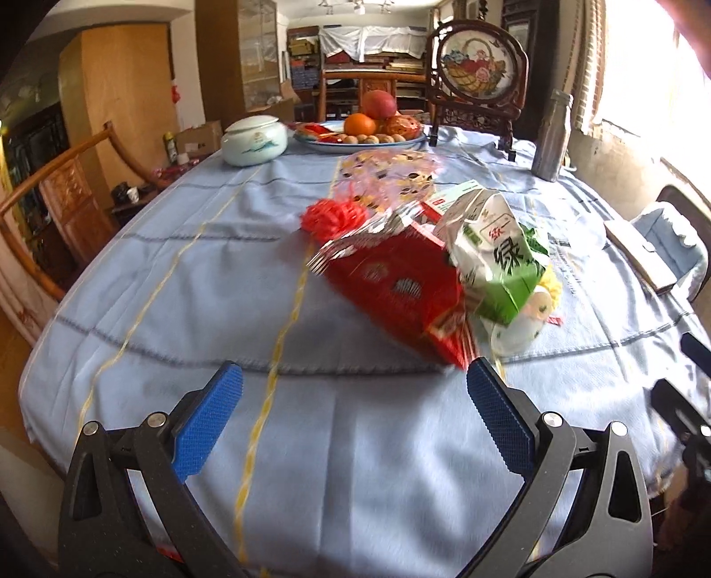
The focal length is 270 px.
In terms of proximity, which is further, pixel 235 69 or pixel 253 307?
pixel 235 69

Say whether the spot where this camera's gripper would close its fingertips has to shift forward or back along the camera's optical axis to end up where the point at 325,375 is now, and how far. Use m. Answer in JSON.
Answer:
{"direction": "forward", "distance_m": 0.040}

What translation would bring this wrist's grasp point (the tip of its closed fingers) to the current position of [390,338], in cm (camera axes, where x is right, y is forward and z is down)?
(2.5, 6.0, 0.3)

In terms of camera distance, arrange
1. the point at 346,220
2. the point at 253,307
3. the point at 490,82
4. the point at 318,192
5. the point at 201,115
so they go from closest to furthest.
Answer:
the point at 253,307 < the point at 346,220 < the point at 318,192 < the point at 490,82 < the point at 201,115

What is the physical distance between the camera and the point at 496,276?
0.446 ft

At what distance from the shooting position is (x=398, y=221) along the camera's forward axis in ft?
0.417

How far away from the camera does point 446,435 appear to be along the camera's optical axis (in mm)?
131

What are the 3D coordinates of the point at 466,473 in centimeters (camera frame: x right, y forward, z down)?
(5.8, 11.0, 9.9)

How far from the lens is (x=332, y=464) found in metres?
0.118

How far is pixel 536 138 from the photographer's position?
127.7cm

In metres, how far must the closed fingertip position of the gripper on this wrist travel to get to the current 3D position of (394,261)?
0.051

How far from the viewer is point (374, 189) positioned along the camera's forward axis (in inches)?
9.37

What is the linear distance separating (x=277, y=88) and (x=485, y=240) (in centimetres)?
367.9

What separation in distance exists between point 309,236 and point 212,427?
0.231 m

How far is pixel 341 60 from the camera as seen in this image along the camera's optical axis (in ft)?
12.232

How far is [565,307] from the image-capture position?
0.685ft

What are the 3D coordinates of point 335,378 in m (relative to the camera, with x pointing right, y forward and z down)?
(-0.013, 0.169, 0.060)

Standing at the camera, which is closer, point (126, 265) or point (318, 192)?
point (126, 265)

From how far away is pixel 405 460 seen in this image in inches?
4.69

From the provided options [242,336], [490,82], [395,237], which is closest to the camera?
[395,237]

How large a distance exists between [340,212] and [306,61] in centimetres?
551.7

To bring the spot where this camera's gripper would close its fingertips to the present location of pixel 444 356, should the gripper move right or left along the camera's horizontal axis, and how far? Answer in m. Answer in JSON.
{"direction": "right", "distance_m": 0.050}

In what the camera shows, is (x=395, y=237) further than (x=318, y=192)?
No

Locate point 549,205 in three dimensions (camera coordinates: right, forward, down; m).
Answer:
(0.324, 0.363, -0.133)

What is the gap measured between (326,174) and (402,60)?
4.989 m

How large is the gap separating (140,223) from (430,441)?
1.513 ft

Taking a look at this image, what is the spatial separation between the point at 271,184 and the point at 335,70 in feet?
16.664
